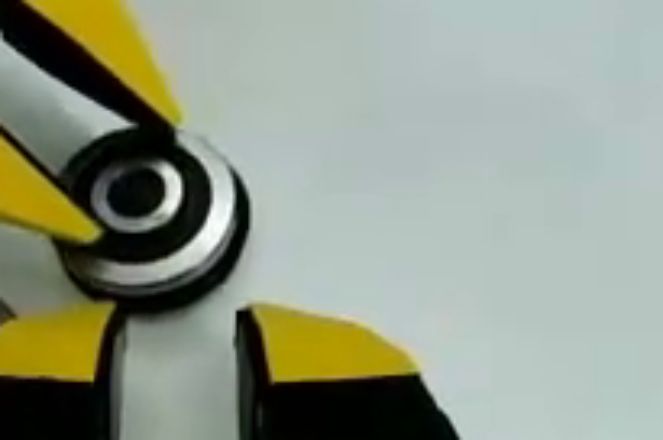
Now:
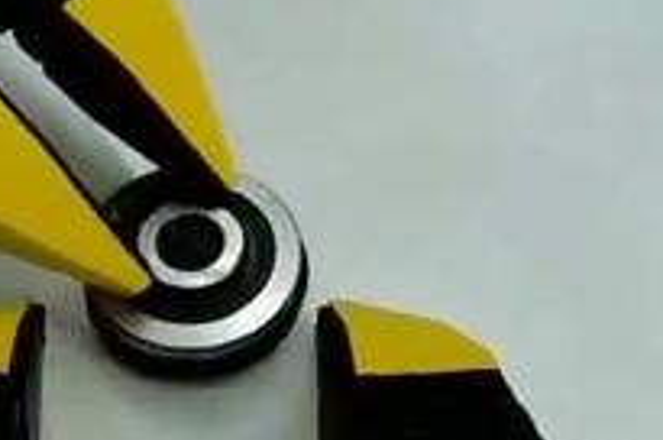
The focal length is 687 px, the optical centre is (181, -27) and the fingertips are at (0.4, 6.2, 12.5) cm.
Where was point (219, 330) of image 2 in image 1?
[166, 266]
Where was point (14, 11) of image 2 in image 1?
out of view
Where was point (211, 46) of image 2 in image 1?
[145, 7]
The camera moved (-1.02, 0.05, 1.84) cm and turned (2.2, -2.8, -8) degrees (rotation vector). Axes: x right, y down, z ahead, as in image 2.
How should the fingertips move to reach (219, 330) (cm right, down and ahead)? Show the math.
In image 1: (166, 266)
Lens distortion: too large to triangulate
Depth ≈ 10.8 cm
Right of the camera ≈ 0.7 cm
Down from the camera ≈ 6.2 cm
From the fingertips = (right, down, depth) − fingertips = (0.7, 6.2, 10.8) − (0.4, 6.2, 12.5) = (0.3, 0.0, -1.7) cm
Would the fingertips close on that exact spot? yes
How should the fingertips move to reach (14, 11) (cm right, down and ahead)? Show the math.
In image 1: out of view, so can't triangulate
Depth ≈ 13.3 cm
Right of the camera = (x − centre x) × depth / focal length = (14 − 181) × 13.3 / 687 = -3.2 cm
Down from the camera = (y − centre y) × depth / focal length = (11 − (-27)) × 13.3 / 687 = 0.7 cm
From the fingertips = (right, down, depth) − fingertips = (-3.2, 0.7, 13.3) − (0.4, 6.2, 12.5) = (-3.6, -5.5, 0.8) cm
Would the fingertips close on that exact spot? no
